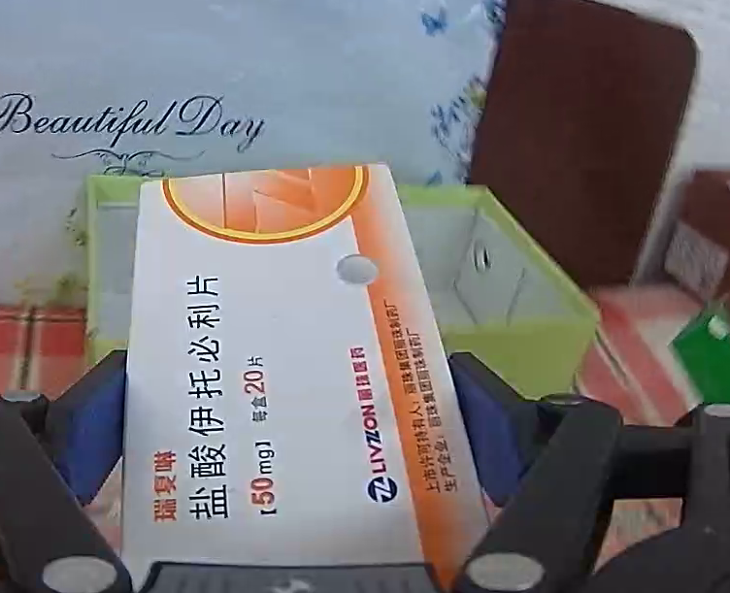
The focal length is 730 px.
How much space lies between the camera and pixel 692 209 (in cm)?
62.3

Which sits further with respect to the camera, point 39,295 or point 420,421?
point 39,295

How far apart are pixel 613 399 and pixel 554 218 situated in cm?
15.9

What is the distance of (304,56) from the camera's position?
422 millimetres

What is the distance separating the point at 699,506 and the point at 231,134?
0.399 meters

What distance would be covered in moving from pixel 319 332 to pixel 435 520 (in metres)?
0.044

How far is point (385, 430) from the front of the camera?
0.128 m

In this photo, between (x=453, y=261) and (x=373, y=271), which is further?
(x=453, y=261)

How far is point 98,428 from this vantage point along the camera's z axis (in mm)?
115

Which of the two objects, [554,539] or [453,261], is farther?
[453,261]

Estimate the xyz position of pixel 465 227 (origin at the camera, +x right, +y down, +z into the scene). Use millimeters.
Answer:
(73, -49, 522)

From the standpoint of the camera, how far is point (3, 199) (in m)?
0.405

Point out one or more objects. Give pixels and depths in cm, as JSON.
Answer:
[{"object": "open light-green box", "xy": [505, 298], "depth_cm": 49.0}]

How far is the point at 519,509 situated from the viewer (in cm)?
7.7

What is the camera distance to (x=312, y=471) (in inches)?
4.77

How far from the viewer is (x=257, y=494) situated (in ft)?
0.384

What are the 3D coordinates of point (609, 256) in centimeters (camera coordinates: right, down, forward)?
(21.6, -3.0, 61.2)

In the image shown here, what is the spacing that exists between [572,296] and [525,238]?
2.47 inches
